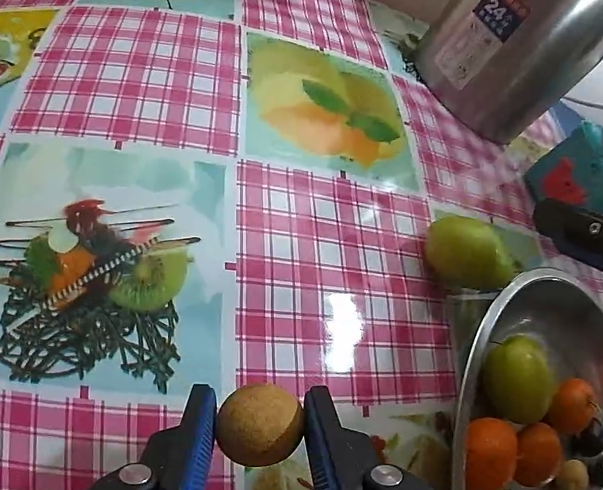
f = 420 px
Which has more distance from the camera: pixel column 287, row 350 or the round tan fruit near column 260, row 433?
Pixel column 287, row 350.
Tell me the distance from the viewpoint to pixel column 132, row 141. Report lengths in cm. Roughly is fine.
19 centimetres.
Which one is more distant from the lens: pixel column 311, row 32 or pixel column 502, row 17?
Pixel column 311, row 32.
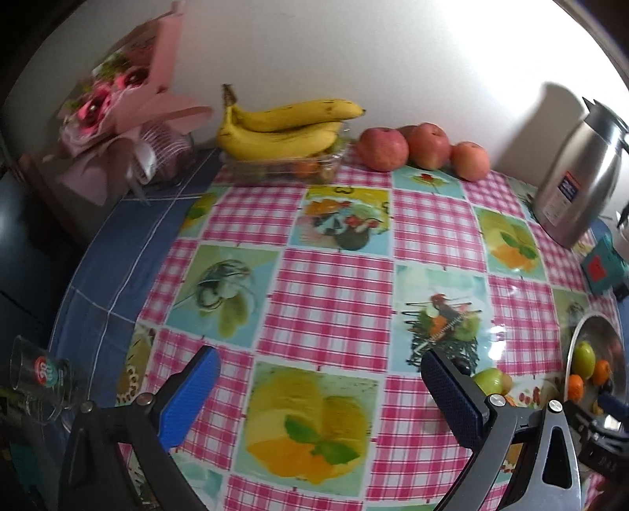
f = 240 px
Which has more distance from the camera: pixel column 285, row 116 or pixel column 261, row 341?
Pixel column 285, row 116.
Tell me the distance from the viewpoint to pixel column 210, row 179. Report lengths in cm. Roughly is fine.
37 centimetres.
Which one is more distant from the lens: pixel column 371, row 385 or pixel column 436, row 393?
Pixel column 371, row 385.
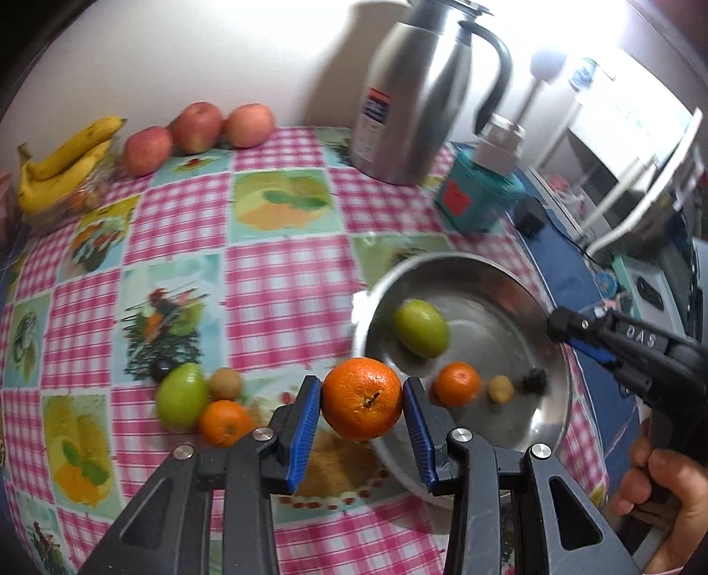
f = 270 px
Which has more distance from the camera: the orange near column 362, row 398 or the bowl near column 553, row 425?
The bowl.
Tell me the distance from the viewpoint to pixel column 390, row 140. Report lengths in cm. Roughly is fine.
28 centimetres.
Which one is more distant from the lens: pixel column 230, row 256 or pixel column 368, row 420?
Pixel column 230, row 256.
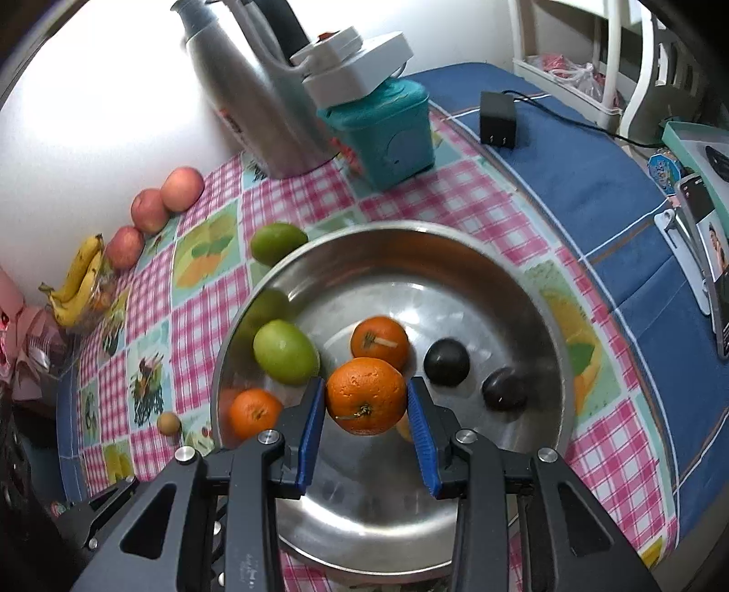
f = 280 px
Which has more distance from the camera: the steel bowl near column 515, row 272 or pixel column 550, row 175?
Pixel column 550, row 175.
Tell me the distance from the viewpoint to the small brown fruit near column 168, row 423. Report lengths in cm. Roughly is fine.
20 centimetres.
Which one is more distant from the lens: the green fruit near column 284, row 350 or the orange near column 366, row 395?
The green fruit.
